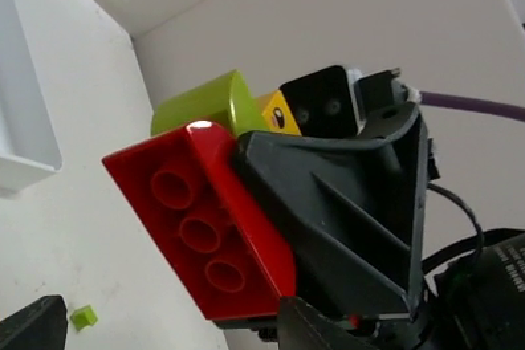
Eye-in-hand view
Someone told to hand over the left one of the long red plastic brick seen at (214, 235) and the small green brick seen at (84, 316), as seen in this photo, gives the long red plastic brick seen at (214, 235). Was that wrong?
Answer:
yes
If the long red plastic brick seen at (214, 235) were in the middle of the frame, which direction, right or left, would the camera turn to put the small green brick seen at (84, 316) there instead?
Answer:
left
